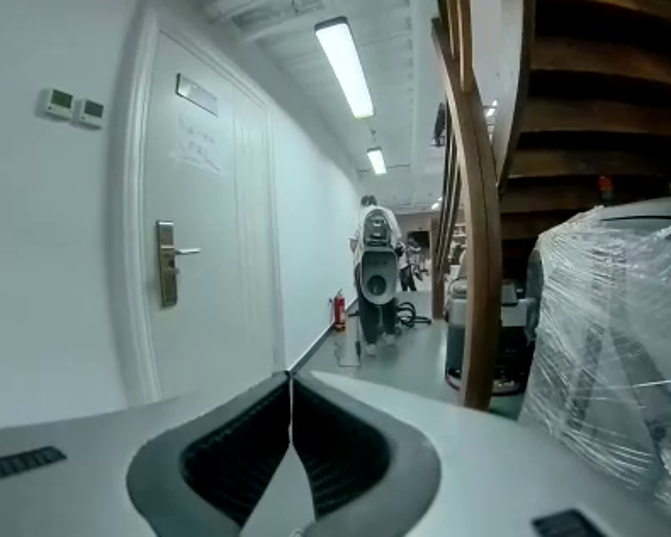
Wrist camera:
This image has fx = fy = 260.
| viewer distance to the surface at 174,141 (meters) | 1.0 |
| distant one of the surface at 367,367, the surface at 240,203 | surface at 367,367 |
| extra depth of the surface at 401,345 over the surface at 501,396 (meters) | 1.3 |
